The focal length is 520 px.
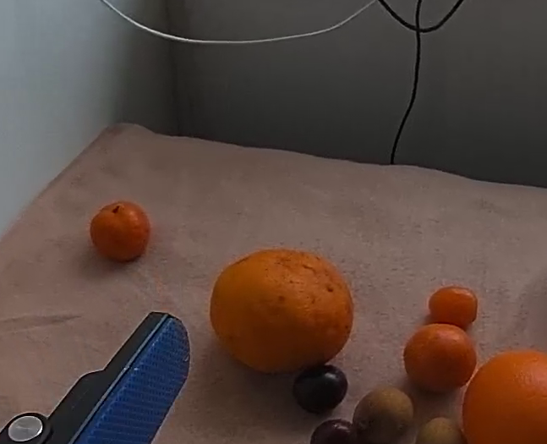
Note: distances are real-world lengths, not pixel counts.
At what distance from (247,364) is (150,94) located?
14.59 inches

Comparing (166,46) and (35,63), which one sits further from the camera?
(166,46)

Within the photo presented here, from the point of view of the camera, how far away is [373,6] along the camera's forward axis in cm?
46.5

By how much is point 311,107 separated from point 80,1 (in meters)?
0.273

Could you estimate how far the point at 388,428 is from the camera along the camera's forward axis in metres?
0.229

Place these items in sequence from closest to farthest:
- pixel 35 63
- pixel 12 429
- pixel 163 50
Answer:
1. pixel 12 429
2. pixel 35 63
3. pixel 163 50

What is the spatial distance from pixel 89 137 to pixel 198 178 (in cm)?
11.9

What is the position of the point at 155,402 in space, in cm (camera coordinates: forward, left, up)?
(10.4, 2.6, -3.8)

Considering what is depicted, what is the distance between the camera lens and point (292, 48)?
0.518 m

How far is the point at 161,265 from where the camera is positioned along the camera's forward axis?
1.107 ft

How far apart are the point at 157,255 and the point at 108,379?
25.4 centimetres

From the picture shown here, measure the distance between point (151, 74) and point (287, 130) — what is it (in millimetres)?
165

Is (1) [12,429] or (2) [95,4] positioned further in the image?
(2) [95,4]

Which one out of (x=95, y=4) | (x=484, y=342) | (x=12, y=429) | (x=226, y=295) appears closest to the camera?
(x=12, y=429)

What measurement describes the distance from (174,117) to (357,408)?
45.3cm

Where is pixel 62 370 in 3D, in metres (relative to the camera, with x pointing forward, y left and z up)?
(0.272, 0.123, -0.084)

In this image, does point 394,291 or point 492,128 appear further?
point 492,128

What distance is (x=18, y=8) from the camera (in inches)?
12.07

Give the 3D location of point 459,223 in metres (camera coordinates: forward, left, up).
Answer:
(0.355, -0.132, -0.002)

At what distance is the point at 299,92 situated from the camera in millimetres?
545

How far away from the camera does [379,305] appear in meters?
0.306

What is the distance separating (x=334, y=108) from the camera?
1.783ft

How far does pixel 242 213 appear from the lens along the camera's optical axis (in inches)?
14.72
